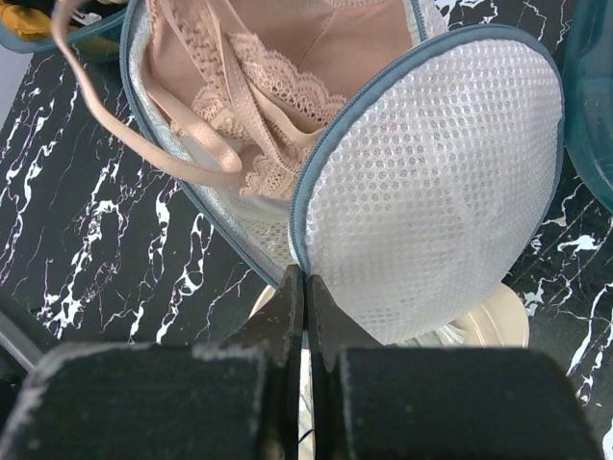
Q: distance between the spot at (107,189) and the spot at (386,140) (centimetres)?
37.1
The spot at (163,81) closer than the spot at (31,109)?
yes
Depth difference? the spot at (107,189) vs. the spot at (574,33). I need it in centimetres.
21.8
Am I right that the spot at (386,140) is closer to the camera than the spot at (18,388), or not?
yes
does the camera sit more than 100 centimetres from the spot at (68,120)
no
